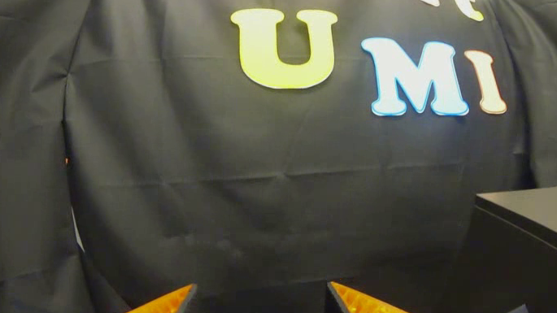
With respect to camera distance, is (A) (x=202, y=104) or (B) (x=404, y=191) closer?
(A) (x=202, y=104)

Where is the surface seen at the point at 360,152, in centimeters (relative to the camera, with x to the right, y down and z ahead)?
(23.9, -1.7, 75.2)

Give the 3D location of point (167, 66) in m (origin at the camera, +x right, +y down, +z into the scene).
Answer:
(-0.301, -0.292, 0.650)

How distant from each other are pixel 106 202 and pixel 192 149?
0.934 ft

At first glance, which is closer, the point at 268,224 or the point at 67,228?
the point at 67,228

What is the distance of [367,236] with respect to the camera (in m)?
0.76

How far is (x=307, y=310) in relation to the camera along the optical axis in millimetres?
754

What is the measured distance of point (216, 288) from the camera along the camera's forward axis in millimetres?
700

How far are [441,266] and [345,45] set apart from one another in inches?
36.64

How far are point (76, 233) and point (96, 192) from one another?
6.33 inches

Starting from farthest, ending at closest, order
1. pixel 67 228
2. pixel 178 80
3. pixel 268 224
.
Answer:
pixel 268 224 → pixel 178 80 → pixel 67 228

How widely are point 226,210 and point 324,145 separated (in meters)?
0.34

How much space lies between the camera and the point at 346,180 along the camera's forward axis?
749 mm

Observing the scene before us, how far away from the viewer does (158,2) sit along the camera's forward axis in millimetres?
632

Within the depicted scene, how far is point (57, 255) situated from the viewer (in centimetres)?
43.5

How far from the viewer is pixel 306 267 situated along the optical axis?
747 mm

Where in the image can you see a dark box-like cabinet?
(554, 242)

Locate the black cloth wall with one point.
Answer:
(246, 184)

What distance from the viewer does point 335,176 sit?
74.7 cm
